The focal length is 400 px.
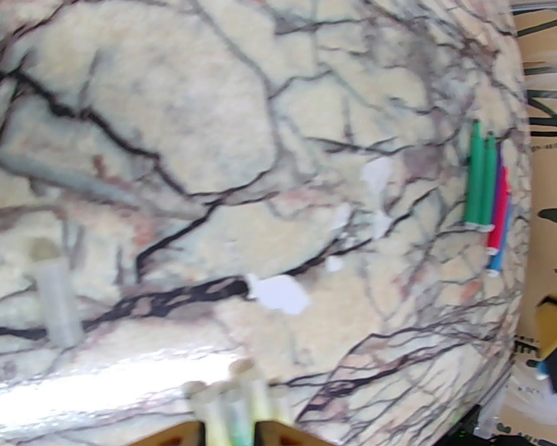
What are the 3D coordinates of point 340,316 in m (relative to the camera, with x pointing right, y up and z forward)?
(0.043, -0.063, 0.265)

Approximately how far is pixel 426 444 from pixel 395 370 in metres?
0.191

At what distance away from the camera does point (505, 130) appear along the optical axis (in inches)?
19.10

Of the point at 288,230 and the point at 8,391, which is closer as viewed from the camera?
the point at 8,391

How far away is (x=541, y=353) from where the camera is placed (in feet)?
0.755

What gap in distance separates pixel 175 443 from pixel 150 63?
0.157 metres

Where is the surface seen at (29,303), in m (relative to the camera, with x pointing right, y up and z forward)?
(-0.103, -0.033, 0.139)

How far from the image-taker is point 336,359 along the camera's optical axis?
0.881ft

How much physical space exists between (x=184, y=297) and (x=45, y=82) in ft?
0.392

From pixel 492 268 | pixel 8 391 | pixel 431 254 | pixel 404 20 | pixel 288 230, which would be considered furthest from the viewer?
pixel 492 268

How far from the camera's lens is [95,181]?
0.511 ft

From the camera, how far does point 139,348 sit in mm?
174

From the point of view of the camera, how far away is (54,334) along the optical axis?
0.483ft

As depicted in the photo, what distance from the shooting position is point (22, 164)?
13.4 centimetres

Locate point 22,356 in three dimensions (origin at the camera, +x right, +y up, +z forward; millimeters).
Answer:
(-108, -57, 137)

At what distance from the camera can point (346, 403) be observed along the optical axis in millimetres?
284

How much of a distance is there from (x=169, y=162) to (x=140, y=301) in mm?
66

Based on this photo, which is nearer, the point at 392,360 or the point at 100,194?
the point at 100,194

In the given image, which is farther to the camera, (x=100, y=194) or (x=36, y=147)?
(x=100, y=194)

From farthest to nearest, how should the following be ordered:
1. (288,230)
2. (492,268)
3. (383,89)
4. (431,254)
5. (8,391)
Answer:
(492,268) → (431,254) → (383,89) → (288,230) → (8,391)

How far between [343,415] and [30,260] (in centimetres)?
25.2

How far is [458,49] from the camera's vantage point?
376mm

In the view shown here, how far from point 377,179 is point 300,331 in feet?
0.391
